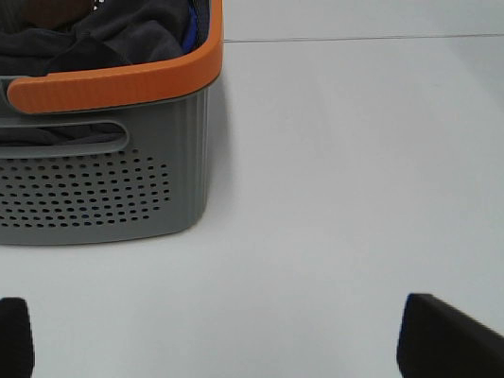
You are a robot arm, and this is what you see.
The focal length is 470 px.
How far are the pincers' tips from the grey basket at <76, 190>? 28.6 cm
